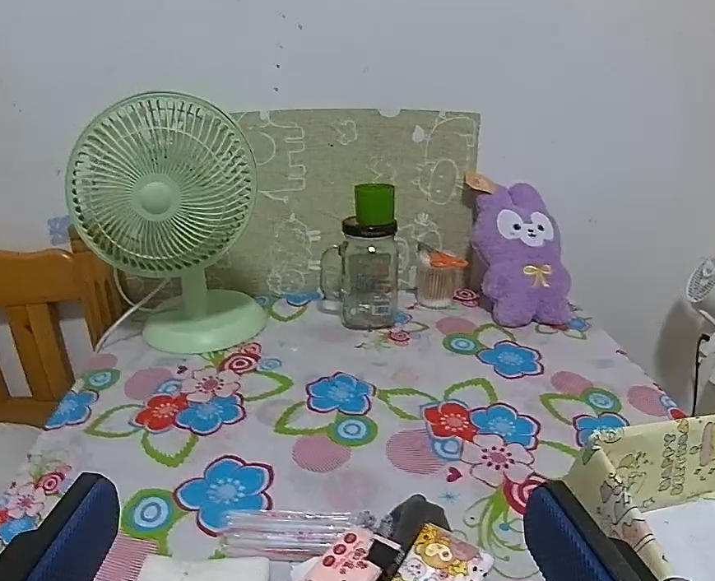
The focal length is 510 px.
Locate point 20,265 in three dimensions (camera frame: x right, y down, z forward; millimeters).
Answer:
(-538, -52, 684)

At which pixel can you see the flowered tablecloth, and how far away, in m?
(380, 385), 0.546 m

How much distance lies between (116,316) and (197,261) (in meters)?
0.267

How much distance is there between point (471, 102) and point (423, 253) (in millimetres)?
245

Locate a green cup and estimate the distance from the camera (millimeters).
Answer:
(375, 203), 625 millimeters

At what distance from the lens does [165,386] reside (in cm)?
53.8

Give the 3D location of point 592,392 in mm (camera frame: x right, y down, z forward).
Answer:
(271, 111, 528)

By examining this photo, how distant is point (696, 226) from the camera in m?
0.822

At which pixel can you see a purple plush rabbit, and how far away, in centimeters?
(524, 253), 68.2 centimeters

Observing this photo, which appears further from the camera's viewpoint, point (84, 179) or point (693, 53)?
point (693, 53)

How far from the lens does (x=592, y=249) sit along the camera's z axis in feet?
2.691

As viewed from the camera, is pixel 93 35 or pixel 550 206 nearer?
pixel 93 35

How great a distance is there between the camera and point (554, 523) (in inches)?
3.65

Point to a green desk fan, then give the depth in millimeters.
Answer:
(171, 220), 508 millimeters

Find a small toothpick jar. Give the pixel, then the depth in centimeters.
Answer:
(436, 279), 72.2 centimeters

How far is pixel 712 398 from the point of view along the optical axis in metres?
0.836

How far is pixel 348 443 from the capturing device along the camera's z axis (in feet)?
1.479

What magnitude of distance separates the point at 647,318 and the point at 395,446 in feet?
2.302

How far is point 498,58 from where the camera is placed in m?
0.694

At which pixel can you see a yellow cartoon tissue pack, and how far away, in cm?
(429, 579), 26.4 cm

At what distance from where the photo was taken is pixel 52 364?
0.758 m

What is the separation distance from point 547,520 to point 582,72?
2.633 feet

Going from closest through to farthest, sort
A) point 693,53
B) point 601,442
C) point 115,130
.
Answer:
point 601,442 < point 115,130 < point 693,53
